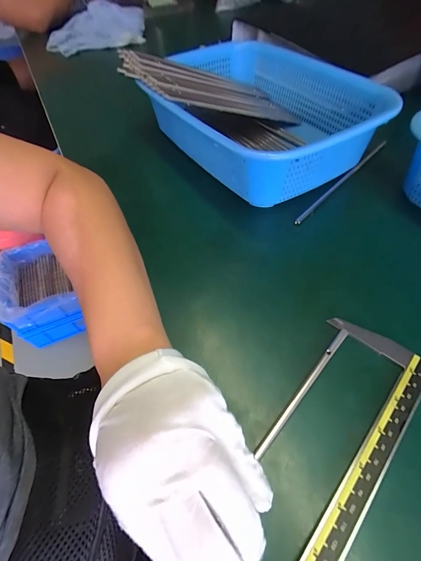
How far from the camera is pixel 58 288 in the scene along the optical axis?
3.183ft

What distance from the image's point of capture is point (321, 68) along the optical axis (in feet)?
1.136

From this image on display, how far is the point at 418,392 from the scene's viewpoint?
19.9 cm

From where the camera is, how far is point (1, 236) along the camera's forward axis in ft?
3.565

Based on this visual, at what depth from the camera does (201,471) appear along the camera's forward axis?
139 millimetres

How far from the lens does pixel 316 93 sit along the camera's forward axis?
1.254 feet

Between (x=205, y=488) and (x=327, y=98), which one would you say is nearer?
(x=205, y=488)

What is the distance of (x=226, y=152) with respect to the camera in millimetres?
279

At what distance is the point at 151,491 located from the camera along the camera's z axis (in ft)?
0.430

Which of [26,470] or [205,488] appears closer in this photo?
[205,488]

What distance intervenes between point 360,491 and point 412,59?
0.520m

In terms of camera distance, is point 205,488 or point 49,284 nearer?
point 205,488

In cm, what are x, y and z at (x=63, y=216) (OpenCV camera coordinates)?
(-11.7, -5.1, 23.8)

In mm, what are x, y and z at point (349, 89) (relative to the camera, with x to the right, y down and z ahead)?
(156, -214, 334)

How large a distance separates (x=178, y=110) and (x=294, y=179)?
5.40 inches

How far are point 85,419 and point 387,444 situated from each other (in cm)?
27.9

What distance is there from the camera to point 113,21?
571mm

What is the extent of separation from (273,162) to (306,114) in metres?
0.201

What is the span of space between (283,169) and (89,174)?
0.177m

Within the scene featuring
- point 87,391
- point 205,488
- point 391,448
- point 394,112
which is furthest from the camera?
point 87,391

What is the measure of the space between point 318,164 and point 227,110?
13.6cm

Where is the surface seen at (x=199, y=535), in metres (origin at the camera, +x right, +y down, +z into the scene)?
(-0.005, 0.110, 0.128)

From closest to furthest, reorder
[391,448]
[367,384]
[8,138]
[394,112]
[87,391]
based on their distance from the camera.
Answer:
1. [391,448]
2. [367,384]
3. [8,138]
4. [394,112]
5. [87,391]
